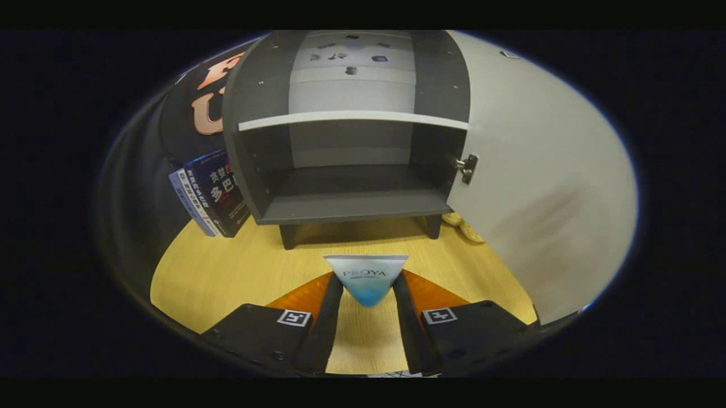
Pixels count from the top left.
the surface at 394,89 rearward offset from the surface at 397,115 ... 159 millimeters
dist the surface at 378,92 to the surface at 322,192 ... 356 millimeters
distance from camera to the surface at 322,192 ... 423 millimeters
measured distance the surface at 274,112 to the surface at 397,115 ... 273 millimeters
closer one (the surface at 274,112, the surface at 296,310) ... the surface at 296,310
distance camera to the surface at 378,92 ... 436 millimeters
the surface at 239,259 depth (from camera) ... 364 millimeters
